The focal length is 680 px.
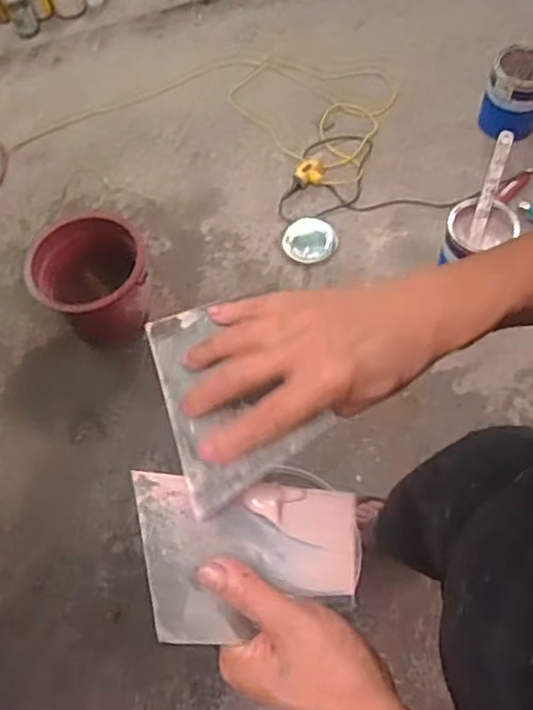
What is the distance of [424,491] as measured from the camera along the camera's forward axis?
874mm

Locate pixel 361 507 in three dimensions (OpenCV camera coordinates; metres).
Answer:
(0.199, 0.318, 1.415)

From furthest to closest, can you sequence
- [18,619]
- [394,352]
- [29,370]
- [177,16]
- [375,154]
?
1. [177,16]
2. [375,154]
3. [29,370]
4. [18,619]
5. [394,352]

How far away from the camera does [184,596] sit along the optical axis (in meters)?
0.375

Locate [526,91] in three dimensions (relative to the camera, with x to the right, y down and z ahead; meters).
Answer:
(0.729, -0.737, 1.862)

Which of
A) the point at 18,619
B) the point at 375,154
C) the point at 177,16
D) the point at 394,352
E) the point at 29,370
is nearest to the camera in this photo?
the point at 394,352

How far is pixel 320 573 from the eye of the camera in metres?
0.413

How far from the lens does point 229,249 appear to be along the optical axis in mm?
1793

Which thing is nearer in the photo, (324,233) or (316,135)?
(324,233)

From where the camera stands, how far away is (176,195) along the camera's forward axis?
184.8 cm

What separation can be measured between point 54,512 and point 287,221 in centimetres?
94.4

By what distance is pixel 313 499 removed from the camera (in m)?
0.441

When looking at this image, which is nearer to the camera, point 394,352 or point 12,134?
point 394,352

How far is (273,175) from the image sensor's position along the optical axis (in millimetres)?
1918

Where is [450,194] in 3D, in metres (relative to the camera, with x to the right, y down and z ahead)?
(0.519, -0.452, 1.886)

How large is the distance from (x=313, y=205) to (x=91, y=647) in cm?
120.8

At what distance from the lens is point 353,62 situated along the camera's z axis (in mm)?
2136

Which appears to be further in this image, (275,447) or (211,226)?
(211,226)

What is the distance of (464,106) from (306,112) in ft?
1.656

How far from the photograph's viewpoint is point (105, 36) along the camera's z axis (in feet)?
7.069

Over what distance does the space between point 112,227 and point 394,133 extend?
0.941m

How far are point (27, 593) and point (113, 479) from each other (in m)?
0.301

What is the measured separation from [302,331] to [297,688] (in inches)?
7.48
